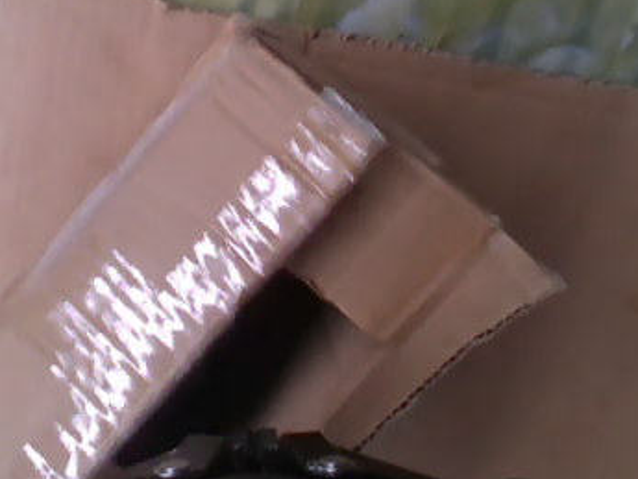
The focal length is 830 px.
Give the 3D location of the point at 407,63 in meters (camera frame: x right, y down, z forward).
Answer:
(0.043, -0.085, 0.403)

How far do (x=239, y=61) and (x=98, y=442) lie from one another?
124 mm

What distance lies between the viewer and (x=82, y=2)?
0.382 meters

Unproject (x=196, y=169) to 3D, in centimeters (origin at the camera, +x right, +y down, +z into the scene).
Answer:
(-3.7, -2.1, 25.0)

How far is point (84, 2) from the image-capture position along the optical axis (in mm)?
382

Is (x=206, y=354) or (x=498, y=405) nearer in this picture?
(x=206, y=354)

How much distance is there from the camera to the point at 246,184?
0.244m

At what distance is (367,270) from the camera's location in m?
0.264

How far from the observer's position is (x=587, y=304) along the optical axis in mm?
436

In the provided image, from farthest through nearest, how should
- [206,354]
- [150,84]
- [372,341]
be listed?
[150,84], [372,341], [206,354]

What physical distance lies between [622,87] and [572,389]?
15.6 centimetres

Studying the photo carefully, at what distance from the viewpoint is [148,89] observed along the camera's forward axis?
1.290ft

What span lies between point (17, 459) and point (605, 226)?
29.9cm

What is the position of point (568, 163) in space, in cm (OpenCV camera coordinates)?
(12.2, -3.7, 41.9)

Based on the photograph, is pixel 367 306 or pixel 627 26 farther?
pixel 627 26

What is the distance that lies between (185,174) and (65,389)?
0.257ft

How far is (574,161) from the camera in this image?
419 mm

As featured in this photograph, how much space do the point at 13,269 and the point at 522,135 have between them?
0.261 m

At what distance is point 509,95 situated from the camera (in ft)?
1.345

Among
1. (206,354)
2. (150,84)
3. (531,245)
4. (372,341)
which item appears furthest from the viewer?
(531,245)

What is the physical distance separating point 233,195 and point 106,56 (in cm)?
17.7

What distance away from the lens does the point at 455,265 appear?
270 mm
